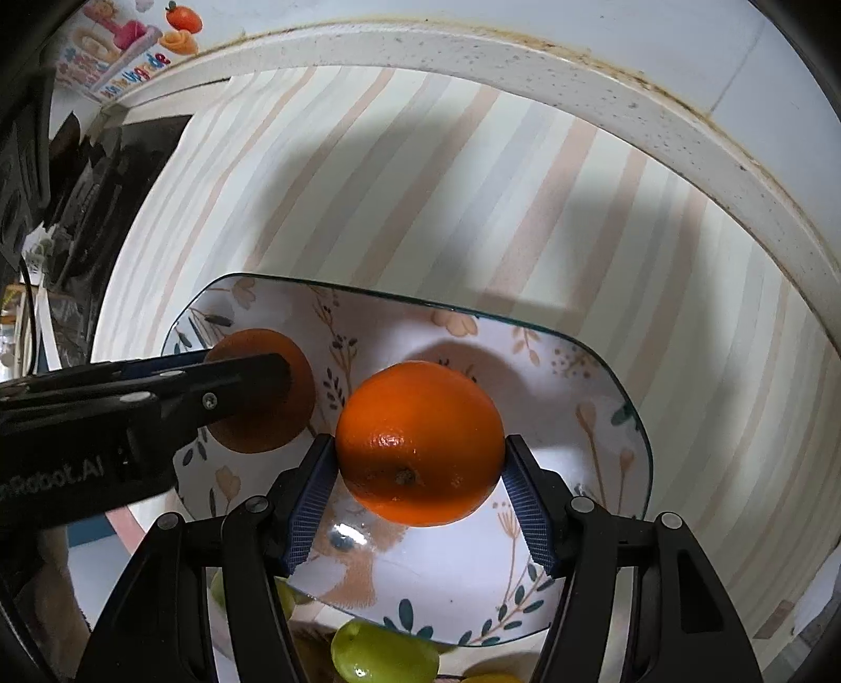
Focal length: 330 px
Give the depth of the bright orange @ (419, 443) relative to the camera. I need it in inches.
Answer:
About 3.7 in.
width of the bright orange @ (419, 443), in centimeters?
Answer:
About 5.5 cm.
